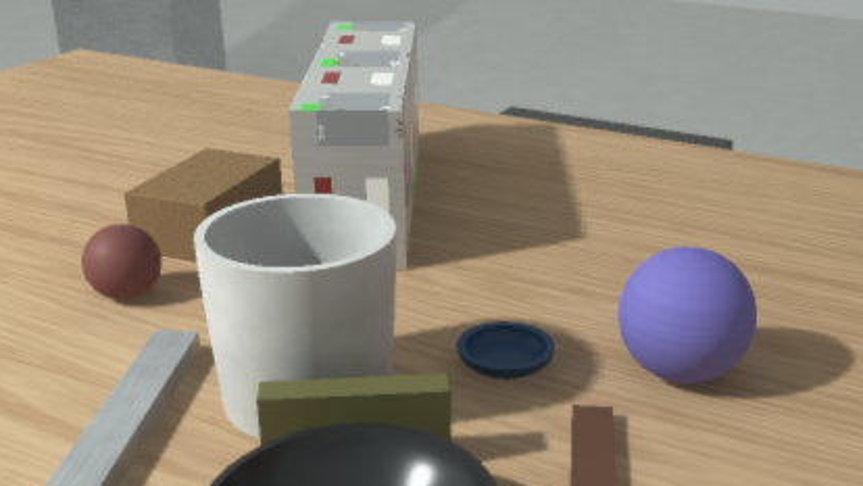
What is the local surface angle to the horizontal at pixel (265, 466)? 56 degrees
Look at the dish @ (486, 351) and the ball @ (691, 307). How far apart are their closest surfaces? 3 centimetres
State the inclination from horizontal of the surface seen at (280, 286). 89 degrees
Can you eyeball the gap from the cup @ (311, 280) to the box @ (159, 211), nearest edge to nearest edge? 13 centimetres
